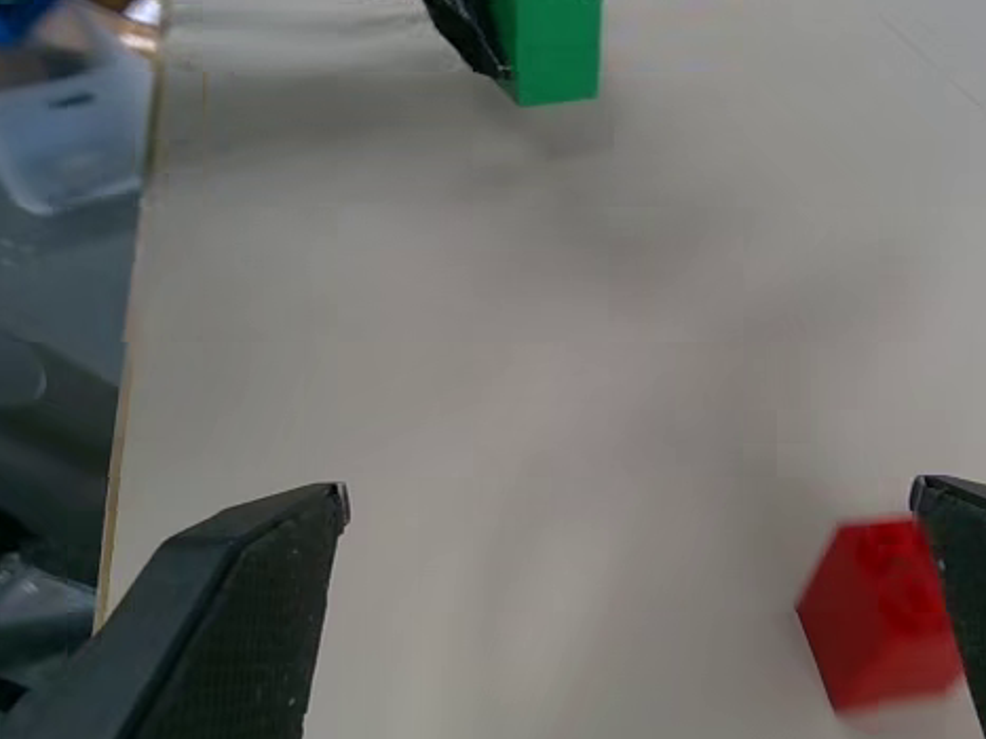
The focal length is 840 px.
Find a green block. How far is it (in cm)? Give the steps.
Position in the image: (545, 1)
Edge pixels: (497, 29), (600, 24)
Apparent size = √((600 - 497)² + (29 - 24)²) = 103 px
Physical size ≈ 4.2 cm
Distance from the camera = focal length × physical size / apparent size = 840 × 4.2 / 103 = 34.3 cm
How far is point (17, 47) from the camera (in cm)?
108.7
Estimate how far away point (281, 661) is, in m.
0.08
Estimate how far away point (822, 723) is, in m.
0.20
